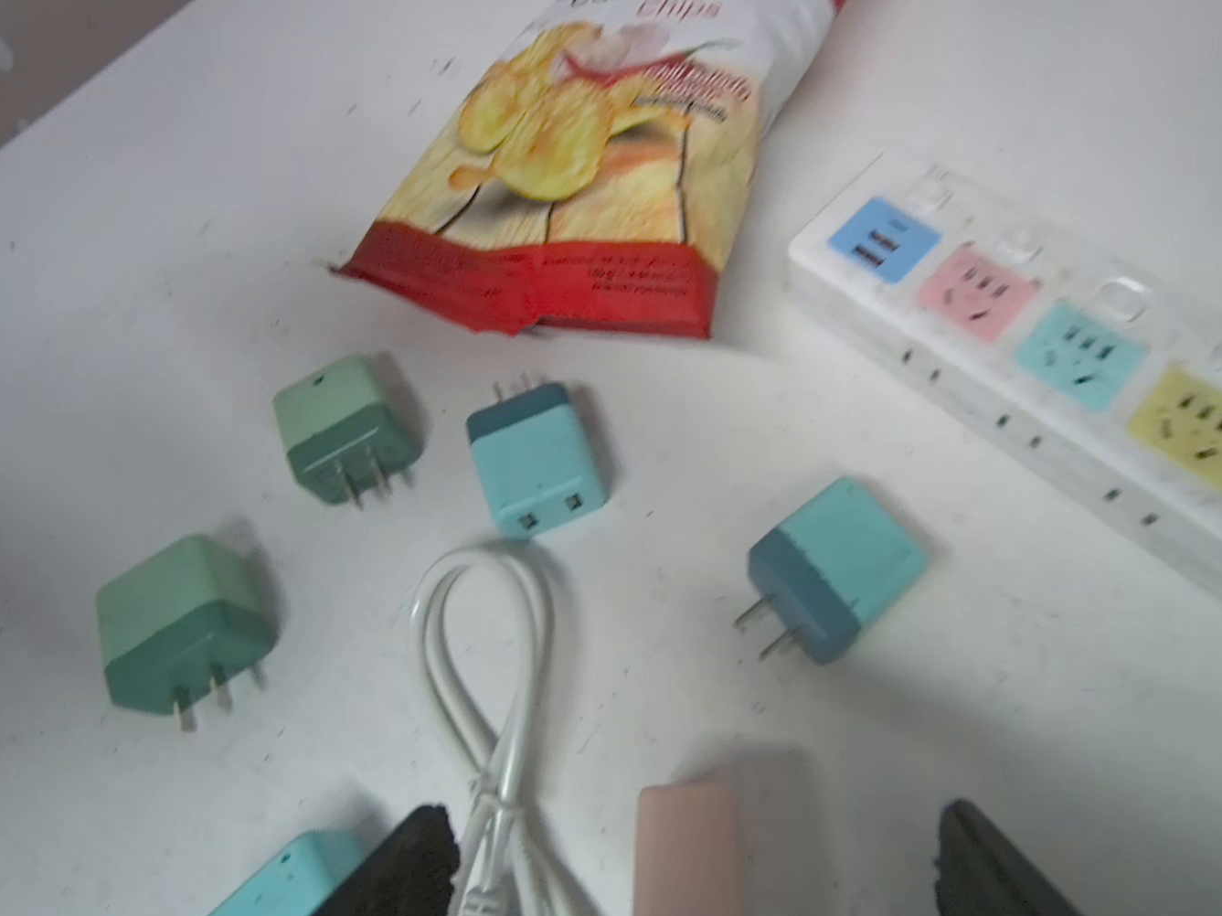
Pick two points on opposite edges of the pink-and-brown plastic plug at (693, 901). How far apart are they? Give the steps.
Real size ≈ 2.8 cm
Edge pixels: (633, 899), (746, 904)
Size in pixels = √((746 - 633)² + (904 - 899)²) = 113 px
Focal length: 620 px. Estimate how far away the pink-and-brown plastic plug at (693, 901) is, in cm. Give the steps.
Depth = focal length × real size / size in pixels = 620 × 2.8 / 113 = 15.4 cm
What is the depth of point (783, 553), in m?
0.201
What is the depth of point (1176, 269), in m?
0.270
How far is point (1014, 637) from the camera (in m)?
0.209
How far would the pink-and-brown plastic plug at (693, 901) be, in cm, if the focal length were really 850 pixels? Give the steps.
Depth = focal length × real size / size in pixels = 850 × 2.8 / 113 = 21.1 cm
